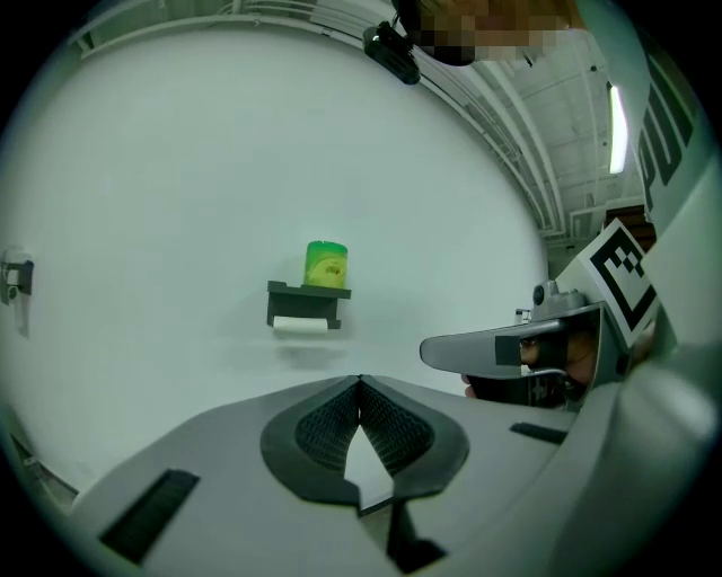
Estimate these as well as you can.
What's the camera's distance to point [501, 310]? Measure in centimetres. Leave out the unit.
94.7
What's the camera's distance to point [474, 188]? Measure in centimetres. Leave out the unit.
82.0
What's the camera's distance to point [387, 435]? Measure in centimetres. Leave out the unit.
7.5
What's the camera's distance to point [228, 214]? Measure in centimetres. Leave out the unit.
31.8
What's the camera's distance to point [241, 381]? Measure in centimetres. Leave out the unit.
32.3
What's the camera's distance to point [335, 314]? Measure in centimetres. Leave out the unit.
43.7
